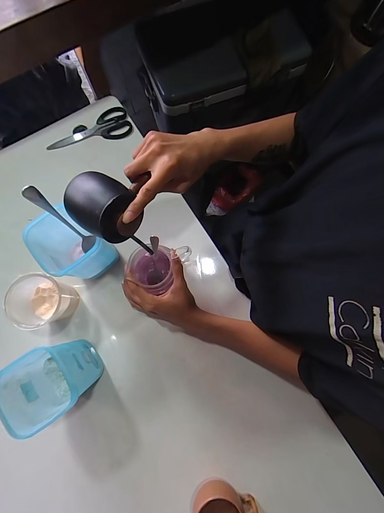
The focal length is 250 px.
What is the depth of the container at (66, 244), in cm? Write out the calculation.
Edge pixels: (23, 230), (107, 270)
True size across the view ≈ 16.8 cm
Size in pixels = √((107 − 23)² + (270 − 230)²) = 93 px
Depth = focal length × true size / size in pixels = 250 × 16.8 / 93 = 45.2 cm
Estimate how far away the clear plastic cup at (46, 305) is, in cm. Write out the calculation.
Edge pixels: (3, 301), (79, 301)
True size across the view ≈ 13.8 cm
Size in pixels = 79 − 3 = 76 px
Depth = focal length × true size / size in pixels = 250 × 13.8 / 76 = 45.4 cm
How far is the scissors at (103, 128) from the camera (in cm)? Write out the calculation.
Edge pixels: (47, 149), (128, 115)
True size across the view ≈ 20.1 cm
Size in pixels = √((128 − 47)² + (149 − 115)²) = 88 px
Depth = focal length × true size / size in pixels = 250 × 20.1 / 88 = 57.1 cm
